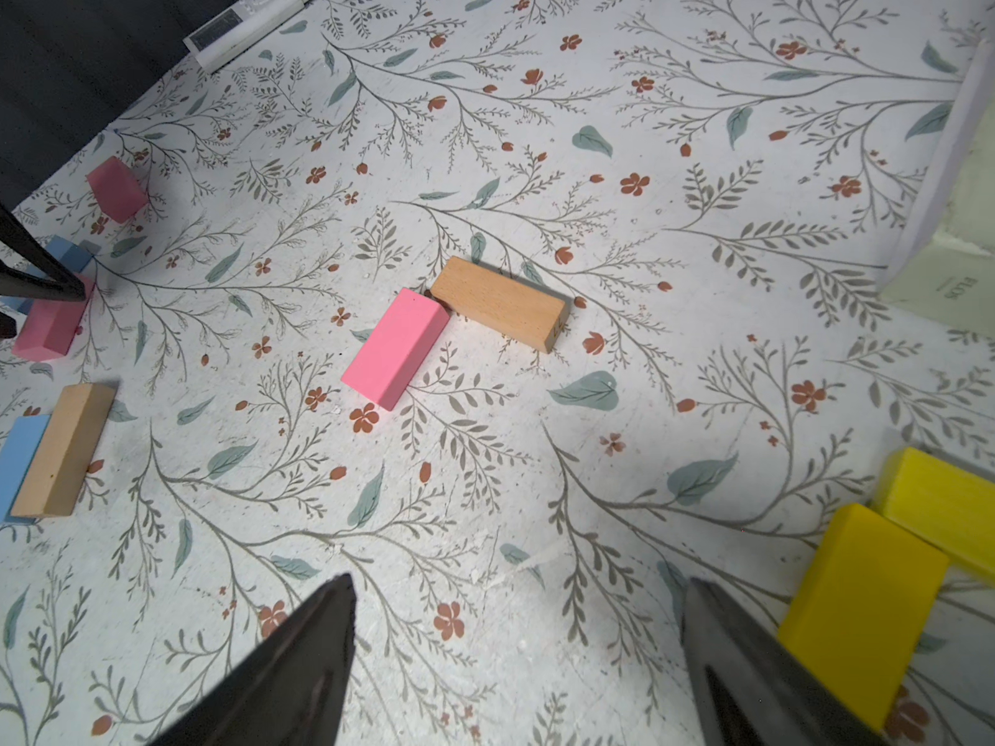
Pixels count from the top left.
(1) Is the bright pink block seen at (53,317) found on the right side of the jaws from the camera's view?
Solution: No
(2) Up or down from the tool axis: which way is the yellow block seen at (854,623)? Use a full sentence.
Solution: For pointing at the yellow block seen at (854,623), the required vertical shift in the gripper's own frame is down.
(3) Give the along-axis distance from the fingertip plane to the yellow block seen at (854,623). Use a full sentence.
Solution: The approach depth from the fingertips to the yellow block seen at (854,623) is about 2.8 cm.
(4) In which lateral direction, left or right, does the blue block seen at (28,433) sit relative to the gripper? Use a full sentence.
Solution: From the hand's current position, the blue block seen at (28,433) is to the left.
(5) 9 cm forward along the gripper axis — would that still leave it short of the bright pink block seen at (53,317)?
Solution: Yes
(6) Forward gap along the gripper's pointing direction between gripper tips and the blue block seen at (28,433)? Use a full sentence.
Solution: Depth-wise, along the approach, the blue block seen at (28,433) lies in front of the fingers by 14.9 cm.
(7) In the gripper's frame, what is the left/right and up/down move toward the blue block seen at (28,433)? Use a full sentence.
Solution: The alignment correction needed for the blue block seen at (28,433) in gripper coordinates is 30.8 cm to the left and 6.2 cm down.
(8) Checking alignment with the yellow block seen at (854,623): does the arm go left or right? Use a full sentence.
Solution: Relative to the gripper, the yellow block seen at (854,623) is on the right.
